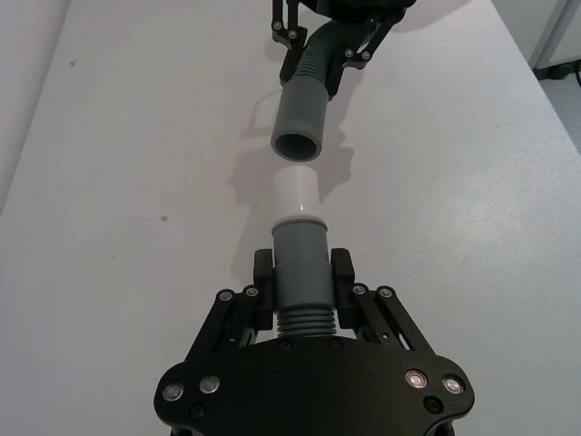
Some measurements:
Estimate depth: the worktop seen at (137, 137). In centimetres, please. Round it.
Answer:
39 centimetres
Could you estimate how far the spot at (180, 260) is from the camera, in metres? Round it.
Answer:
0.30 metres
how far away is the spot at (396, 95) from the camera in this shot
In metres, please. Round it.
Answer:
0.32 metres
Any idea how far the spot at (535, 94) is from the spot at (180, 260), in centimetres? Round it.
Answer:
32 centimetres
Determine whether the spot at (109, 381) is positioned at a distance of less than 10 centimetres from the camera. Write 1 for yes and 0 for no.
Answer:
0
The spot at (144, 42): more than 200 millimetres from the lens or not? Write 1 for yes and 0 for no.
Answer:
1
